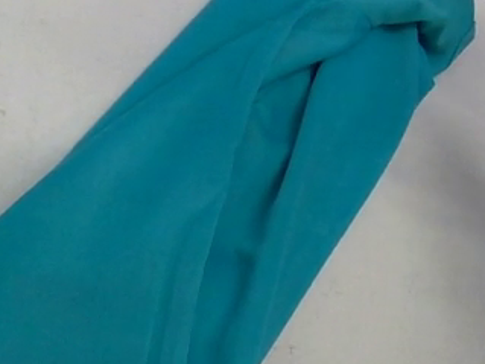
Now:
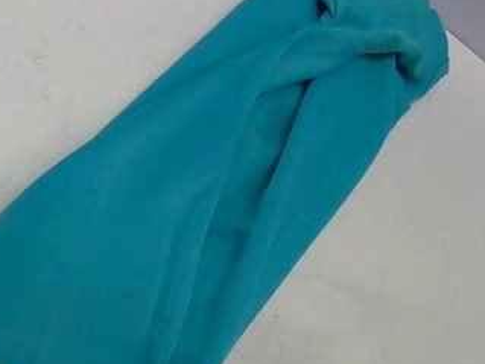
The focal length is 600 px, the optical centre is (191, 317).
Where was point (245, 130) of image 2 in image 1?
[246, 130]
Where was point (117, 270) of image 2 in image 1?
[100, 323]
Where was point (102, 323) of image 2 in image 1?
out of view
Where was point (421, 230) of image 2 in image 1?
[450, 224]
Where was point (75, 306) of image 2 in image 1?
out of view
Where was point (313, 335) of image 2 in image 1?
out of view
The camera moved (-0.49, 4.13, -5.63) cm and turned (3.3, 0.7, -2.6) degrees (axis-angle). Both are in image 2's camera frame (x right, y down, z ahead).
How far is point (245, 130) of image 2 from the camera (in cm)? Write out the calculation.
In image 1: (246, 130)
Lens distortion: small
Corrected for the turn = (246, 130) rotated by (-3.3, -0.7, 2.6) degrees = (245, 170)
Parallax in y = 170 - 130 = 40 px
Pixels from centre = 170 - 317 = -147 px
Depth = (focal length × move down - pixels from centre × move ahead) / parallax = (600 × 4.13 - (-147) × (-5.63)) / 40 = (2478 - 827.61) / 40 = 1650.39 / 40 = 41.3 cm
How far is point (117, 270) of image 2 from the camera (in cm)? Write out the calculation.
In image 1: (100, 323)
Lens distortion: small
Corrected for the turn = (100, 323) rotated by (-3.3, -0.7, 2.6) degrees = (91, 353)
Parallax in y = 353 - 270 = 83 px
Pixels from centre = 353 - 317 = 36 px
Depth = (focal length × move down - pixels from centre × move ahead) / parallax = (600 × 4.13 - 36 × (-5.63)) / 83 = (2478 - (-202.68)) / 83 = 2680.68 / 83 = 32.3 cm
